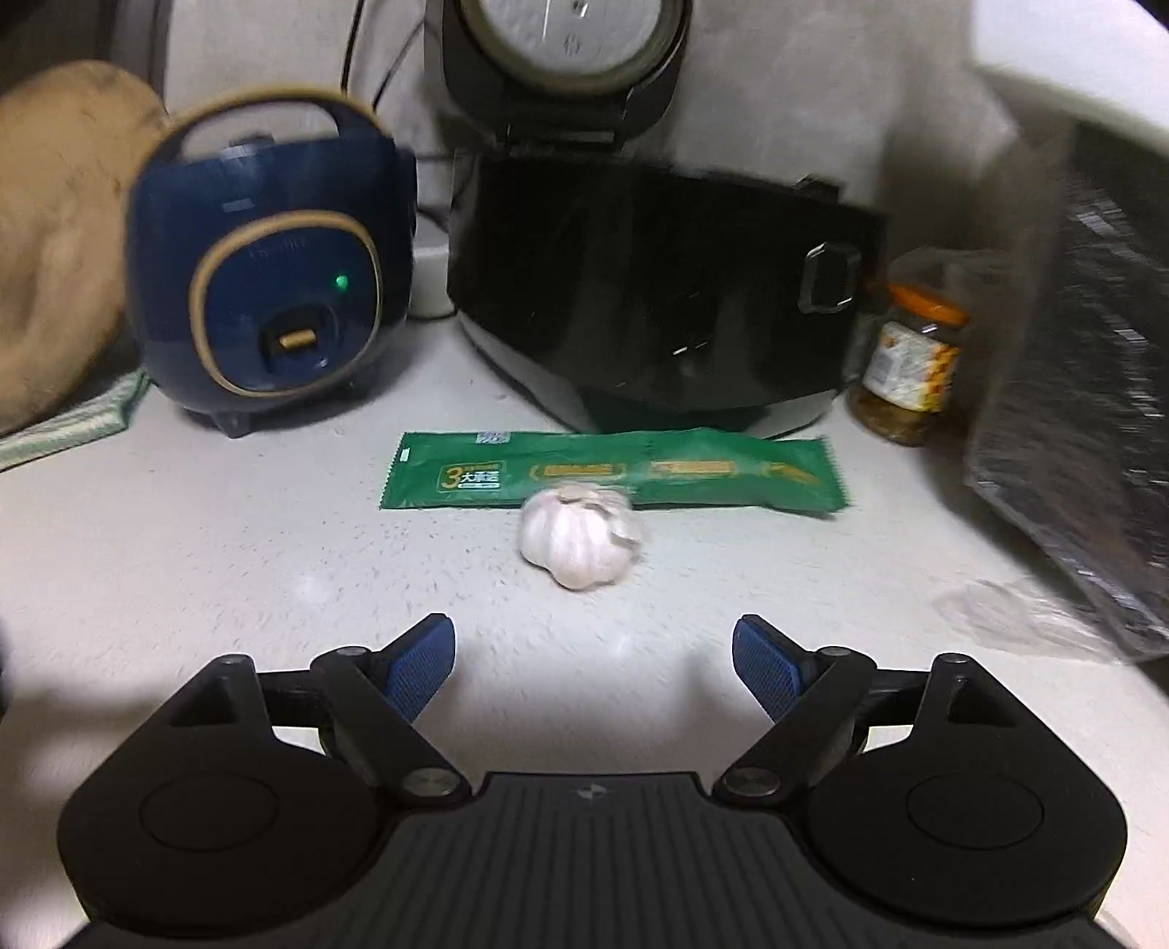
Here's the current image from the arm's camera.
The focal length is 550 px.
Input: To place the garlic bulb at the orange-lidded jar, which direction across the image would it travel, left or right?
Output: right
Input: From what you can see, is the garlic bulb too wide to fit between fingers opened to 30 mm? Return a boolean.
Output: true
Input: Would a person carrying the black cooker at x=644, y=293 over to the blue rice cooker at x=271, y=278 have to move it toward the right or the left side of the photo?
Output: left
Input: In the image, does the garlic bulb appear up or down from the black cooker at x=644, y=293?
Output: down
Input: Does moving the garlic bulb to where the orange-lidded jar is mean moving it farther from the camera or closer to the camera?
Output: farther
Input: If the blue rice cooker at x=271, y=278 were slid to the garlic bulb, which way would it move in the image, down or up?
Output: down
Input: With the garlic bulb as the reference, is the orange-lidded jar down or up on screen?
Output: up
